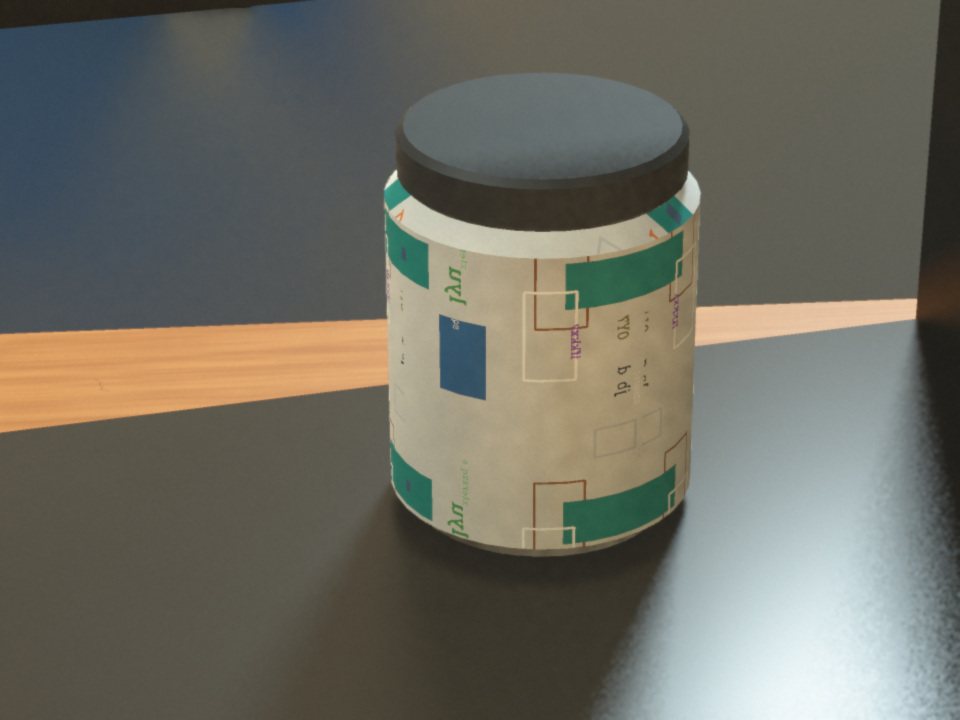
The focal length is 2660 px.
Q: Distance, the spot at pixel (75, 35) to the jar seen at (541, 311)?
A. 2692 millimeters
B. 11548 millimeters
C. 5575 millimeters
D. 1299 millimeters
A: A
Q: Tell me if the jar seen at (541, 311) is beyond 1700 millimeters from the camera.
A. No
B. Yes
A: A
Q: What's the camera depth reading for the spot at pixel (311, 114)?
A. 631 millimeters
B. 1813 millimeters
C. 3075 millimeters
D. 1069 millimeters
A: C
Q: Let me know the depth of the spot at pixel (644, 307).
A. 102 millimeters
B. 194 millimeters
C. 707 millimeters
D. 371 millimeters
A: C
